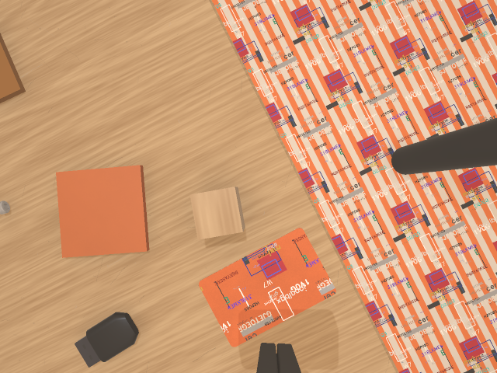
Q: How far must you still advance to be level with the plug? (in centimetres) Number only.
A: 8.9
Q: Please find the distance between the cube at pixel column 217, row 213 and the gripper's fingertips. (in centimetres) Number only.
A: 9.7
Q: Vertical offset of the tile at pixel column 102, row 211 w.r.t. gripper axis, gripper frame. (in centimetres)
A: up by 5.6
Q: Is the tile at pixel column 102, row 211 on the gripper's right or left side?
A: left
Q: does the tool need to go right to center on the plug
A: Nope
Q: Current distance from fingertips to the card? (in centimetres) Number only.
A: 9.8
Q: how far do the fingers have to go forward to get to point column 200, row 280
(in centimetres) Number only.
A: 9.9
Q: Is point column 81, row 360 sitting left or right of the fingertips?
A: left
